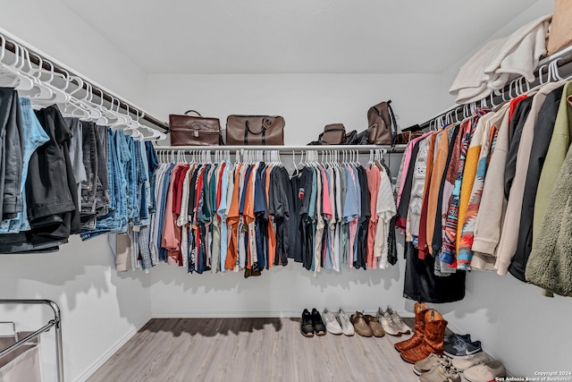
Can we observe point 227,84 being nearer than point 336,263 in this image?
No

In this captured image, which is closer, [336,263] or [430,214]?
[430,214]

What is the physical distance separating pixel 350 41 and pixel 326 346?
2480 millimetres

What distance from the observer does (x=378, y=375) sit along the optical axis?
173cm

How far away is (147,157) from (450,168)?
1981 mm

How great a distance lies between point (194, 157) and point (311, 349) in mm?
1915

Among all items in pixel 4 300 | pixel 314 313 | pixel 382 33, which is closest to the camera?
pixel 4 300

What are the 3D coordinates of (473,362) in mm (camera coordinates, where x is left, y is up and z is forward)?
(-1298, -1190, 1726)

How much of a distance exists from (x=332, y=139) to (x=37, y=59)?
188 centimetres

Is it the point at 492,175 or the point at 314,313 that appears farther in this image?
the point at 314,313

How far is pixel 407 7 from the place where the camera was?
5.37ft

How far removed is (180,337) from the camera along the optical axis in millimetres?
2189

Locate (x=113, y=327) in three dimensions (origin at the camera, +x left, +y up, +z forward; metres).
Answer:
(1.38, -1.10, 2.00)

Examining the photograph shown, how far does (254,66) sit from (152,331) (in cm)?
265

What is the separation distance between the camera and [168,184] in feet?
6.70

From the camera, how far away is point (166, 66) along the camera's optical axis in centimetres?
237

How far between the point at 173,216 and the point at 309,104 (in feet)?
5.42

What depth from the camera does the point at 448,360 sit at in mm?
1750

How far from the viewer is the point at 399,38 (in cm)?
196

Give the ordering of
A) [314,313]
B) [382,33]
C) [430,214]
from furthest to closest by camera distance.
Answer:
1. [314,313]
2. [382,33]
3. [430,214]

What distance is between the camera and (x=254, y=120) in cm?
218

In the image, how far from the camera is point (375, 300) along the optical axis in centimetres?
252

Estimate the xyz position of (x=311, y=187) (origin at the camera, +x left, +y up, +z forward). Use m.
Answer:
(-0.21, 0.03, 2.04)
